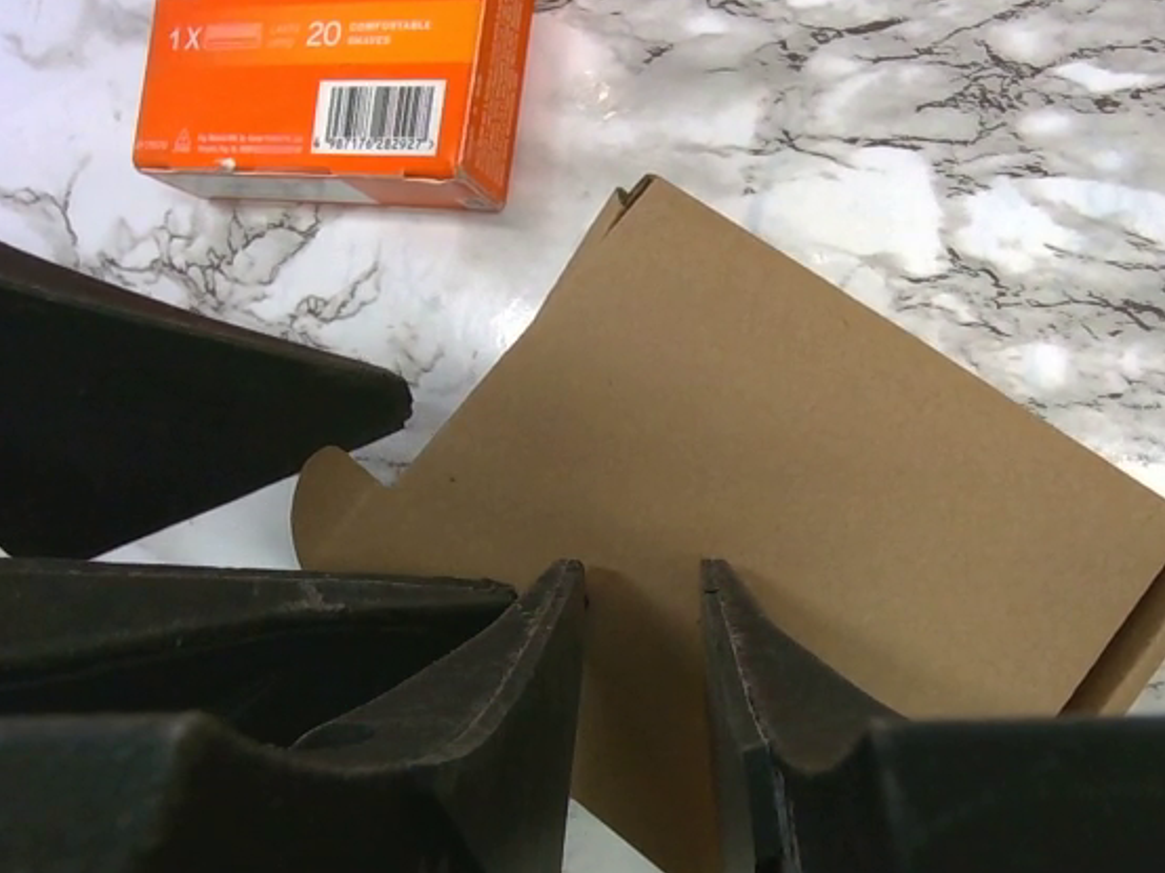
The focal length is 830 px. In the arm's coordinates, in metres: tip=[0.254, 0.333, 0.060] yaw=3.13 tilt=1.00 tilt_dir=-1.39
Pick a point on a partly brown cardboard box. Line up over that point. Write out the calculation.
Partly brown cardboard box: at (699, 400)
Going straight down, the gripper lands at: (647, 582)
Offset right in the image ~ 0.010 m
Offset up in the image ~ 0.034 m
Image right, in the arm's axes = (cos(yaw), sin(yaw)) = (cos(3.13), sin(3.13)) = (-1.000, 0.012)
Image up, in the arm's axes = (-sin(yaw), cos(yaw)) = (-0.012, -1.000)
Move = offset right * image right + offset up * image up = 0.010 * (-1.000, 0.012) + 0.034 * (-0.012, -1.000) = (-0.010, -0.034) m
New position = tip + move = (0.254, 0.333) + (-0.010, -0.034) = (0.244, 0.299) m
Distance to move = sqrt((-0.010)**2 + (-0.034)**2) = 0.035 m
Already lined up (within 0.02 m)? 0.035 >= 0.02, so no
